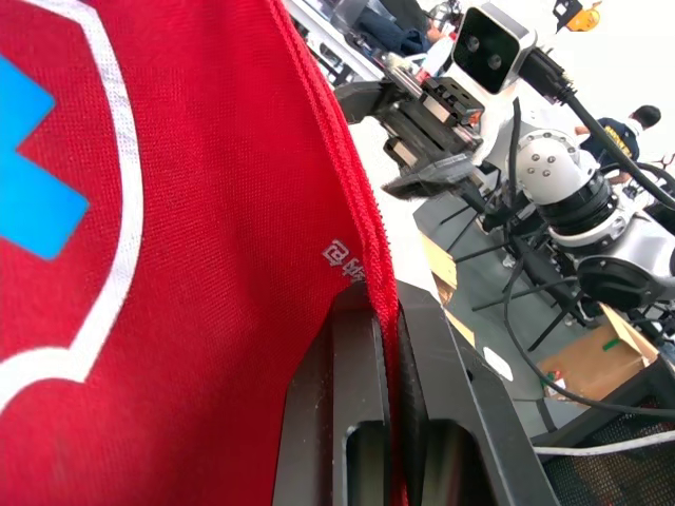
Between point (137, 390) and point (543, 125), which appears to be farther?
point (543, 125)

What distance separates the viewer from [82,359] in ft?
0.300

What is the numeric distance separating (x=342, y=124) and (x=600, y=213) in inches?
12.60

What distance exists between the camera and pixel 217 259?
0.107m

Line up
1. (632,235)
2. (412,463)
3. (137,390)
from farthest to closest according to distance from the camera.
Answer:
(632,235) → (137,390) → (412,463)

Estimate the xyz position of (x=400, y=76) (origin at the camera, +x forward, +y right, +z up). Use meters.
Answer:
(0.243, 0.036, 0.107)

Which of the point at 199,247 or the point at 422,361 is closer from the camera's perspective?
the point at 422,361

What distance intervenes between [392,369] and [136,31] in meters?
0.116

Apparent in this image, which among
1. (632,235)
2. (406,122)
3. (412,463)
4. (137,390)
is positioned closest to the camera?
(412,463)

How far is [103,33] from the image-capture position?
115 mm

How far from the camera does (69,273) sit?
0.325 ft

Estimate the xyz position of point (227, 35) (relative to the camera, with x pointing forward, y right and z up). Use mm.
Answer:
(107, -30, 58)

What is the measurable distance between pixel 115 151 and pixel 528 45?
199mm

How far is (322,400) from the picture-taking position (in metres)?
0.063

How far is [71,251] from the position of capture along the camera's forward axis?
3.96 inches

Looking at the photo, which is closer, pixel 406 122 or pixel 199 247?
pixel 199 247

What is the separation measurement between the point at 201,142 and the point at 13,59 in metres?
0.054

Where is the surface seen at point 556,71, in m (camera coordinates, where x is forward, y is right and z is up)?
(0.211, 0.112, 0.097)

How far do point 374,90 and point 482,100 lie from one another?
0.065 metres

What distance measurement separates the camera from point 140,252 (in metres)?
0.104

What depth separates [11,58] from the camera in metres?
0.107

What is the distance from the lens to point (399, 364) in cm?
7.0

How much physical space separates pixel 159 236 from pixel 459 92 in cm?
19.4
